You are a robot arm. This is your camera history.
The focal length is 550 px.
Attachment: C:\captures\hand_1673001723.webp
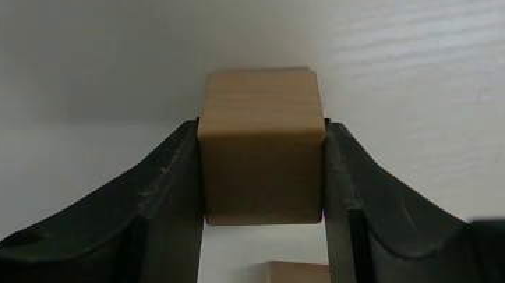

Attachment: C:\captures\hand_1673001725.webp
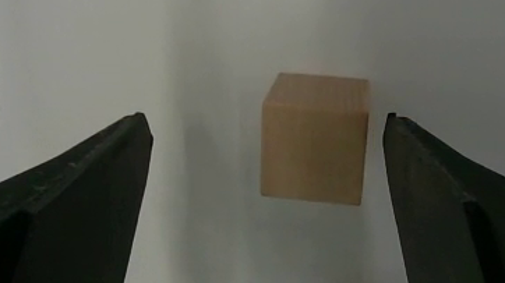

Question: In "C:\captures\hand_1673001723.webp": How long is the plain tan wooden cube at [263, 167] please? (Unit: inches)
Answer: Judging from the image, the plain tan wooden cube at [263, 167] is about 1.6 inches long.

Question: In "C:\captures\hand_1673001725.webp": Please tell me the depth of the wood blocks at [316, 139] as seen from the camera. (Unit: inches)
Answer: The wood blocks at [316, 139] appears at a camera distance of 6.0 inches.

